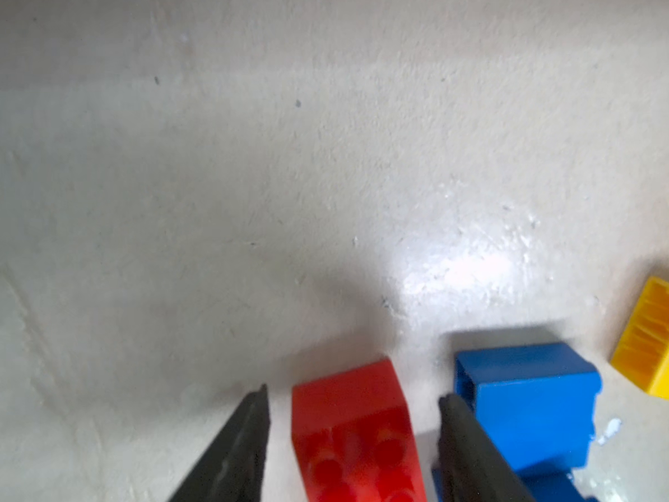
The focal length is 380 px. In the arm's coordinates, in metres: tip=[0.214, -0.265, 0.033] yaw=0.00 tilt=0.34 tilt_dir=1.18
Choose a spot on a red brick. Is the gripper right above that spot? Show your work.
Red brick: at (355, 464)
Where the gripper would land: (347, 401)
Offset right in the image ≈ 0.001 m
Offset up in the image ≈ -0.015 m
Image right, in the arm's axes = (cos(yaw), sin(yaw)) = (cos(0.00), sin(0.00)) = (1.000, 0.000)
Image up, in the arm's axes = (-sin(yaw), cos(yaw)) = (0.000, 1.000)
Move = offset right * image right + offset up * image up = 0.001 * (1.000, 0.000) + (-0.015) * (0.000, 1.000) = (0.001, -0.015) m
New position = tip + move = (0.214, -0.265) + (0.001, -0.015) = (0.215, -0.280) m
Length of the move = sqrt(0.001^2 + (-0.015)^2) = 0.015 m
Lined up (within 0.02 m)? 0.015 < 0.02, so yes
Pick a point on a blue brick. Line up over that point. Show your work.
Blue brick: at (529, 402)
Where the gripper would land: (347, 401)
Offset right in the image ≈ 0.054 m
Offset up in the image ≈ -0.007 m
Image right, in the arm's axes = (cos(yaw), sin(yaw)) = (cos(0.00), sin(0.00)) = (1.000, 0.000)
Image up, in the arm's axes = (-sin(yaw), cos(yaw)) = (0.000, 1.000)
Move = offset right * image right + offset up * image up = 0.054 * (1.000, 0.000) + (-0.007) * (0.000, 1.000) = (0.054, -0.007) m
New position = tip + move = (0.214, -0.265) + (0.054, -0.007) = (0.268, -0.272) m
Length of the move = sqrt(0.054^2 + (-0.007)^2) = 0.054 m
Lined up before moving (within 0.02 m)? 0.054 >= 0.02, so no
